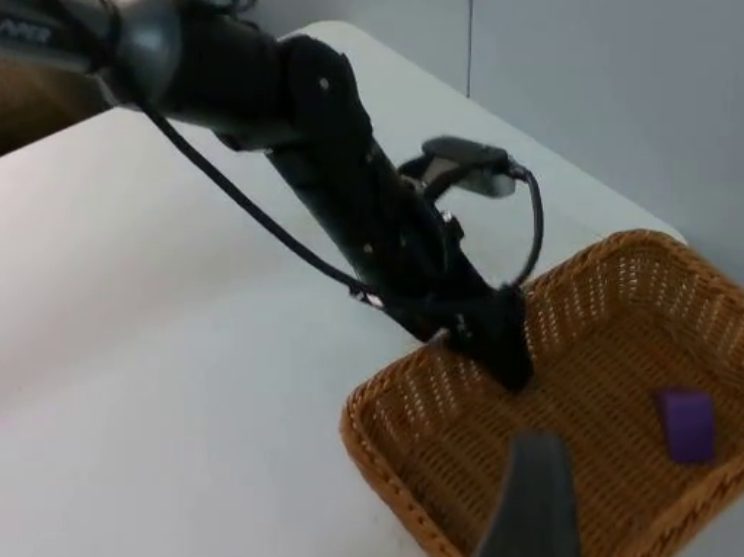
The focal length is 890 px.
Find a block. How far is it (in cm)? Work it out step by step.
Position in the image: (686, 423)
Opposite edges: (684, 390), (691, 464)
Span in pixels = √((691 − 684)² + (464 − 390)²) = 74 px
True span ≈ 5.0 cm
Depth = focal length × true span ÷ span in pixels = 890 × 5.0 ÷ 74 = 60.1 cm
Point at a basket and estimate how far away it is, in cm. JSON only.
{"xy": [380, 442], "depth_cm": 58.6}
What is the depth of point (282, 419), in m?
0.628
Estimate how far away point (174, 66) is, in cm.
41.5
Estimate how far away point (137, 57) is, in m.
0.406
